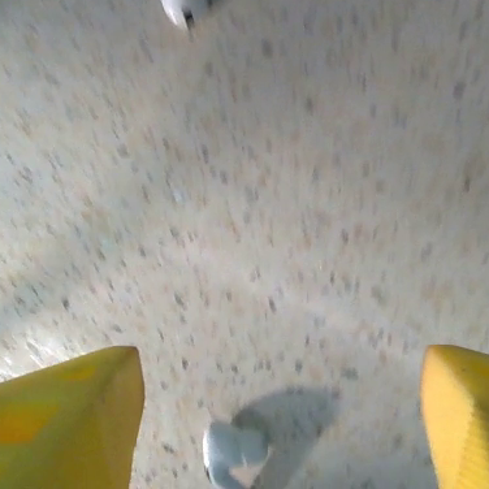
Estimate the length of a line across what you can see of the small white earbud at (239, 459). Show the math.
Real span ~ 2.2 cm
Edges: (203, 450), (262, 465)
Span in the image = sqrt((262 - 203)**2 + (465 - 450)**2) = 61 px
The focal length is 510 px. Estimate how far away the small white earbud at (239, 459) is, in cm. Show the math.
Distance from the camera = focal length * real span / span in the image = 510 * 2.2 / 61 = 18.4 cm
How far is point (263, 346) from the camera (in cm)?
17.8
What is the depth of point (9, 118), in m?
0.221
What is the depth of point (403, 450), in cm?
16.1
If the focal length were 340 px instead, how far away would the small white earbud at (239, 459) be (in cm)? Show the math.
Distance from the camera = focal length * real span / span in the image = 340 * 2.2 / 61 = 12.3 cm
